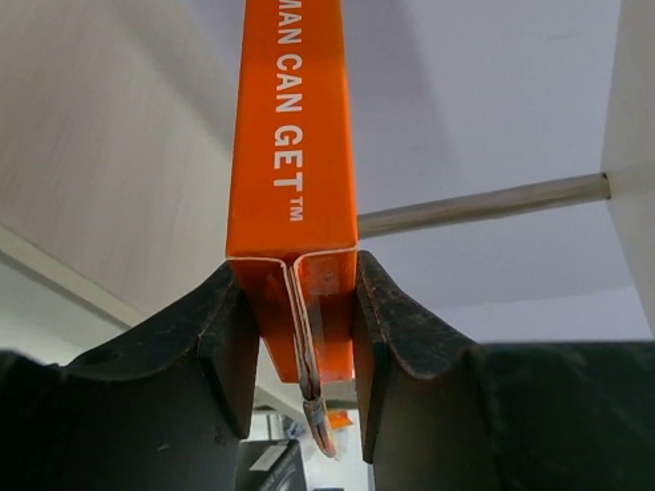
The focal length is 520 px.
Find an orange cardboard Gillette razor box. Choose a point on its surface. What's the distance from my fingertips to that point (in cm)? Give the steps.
Where the fingertips would meet: pixel (306, 259), depth ≈ 14.9 cm
Orange cardboard Gillette razor box: pixel (291, 211), depth ≈ 10.2 cm
Ahead = object depth − fingertip depth = 10.2 − 14.9 = -4.7 cm
Right of the fingertips ≈ -0.1 cm
Down from the fingertips ≈ -1.4 cm
Distance = √(ahead² + right² + down²) = √((-4.7)² + (-0.1)² + (-1.4)²) = 4.9 cm
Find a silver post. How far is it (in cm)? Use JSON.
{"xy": [581, 189], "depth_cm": 45.1}
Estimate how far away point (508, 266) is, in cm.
76.9
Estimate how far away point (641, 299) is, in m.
0.40
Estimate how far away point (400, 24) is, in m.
0.45
